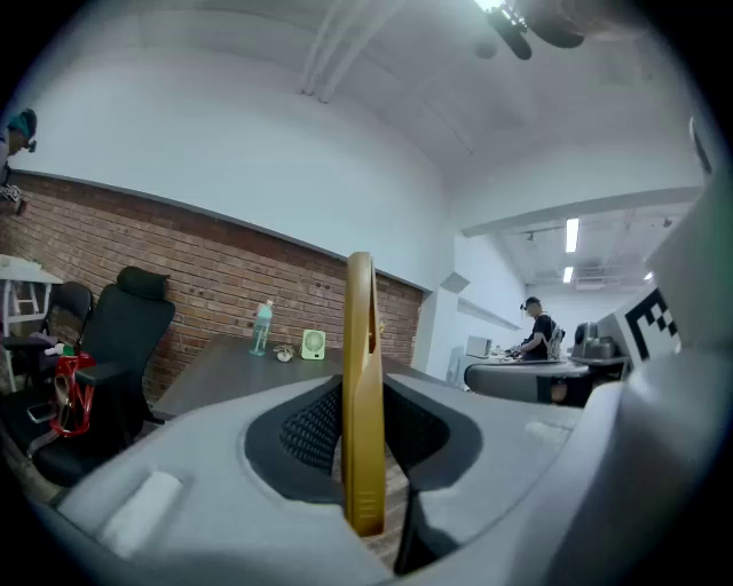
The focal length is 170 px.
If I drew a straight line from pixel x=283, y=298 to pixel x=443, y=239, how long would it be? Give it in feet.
5.5
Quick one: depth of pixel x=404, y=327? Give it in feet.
5.5
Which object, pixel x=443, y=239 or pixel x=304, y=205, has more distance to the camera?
pixel x=443, y=239
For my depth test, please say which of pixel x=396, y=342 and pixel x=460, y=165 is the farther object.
pixel x=460, y=165
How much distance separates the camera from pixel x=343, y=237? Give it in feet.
3.9
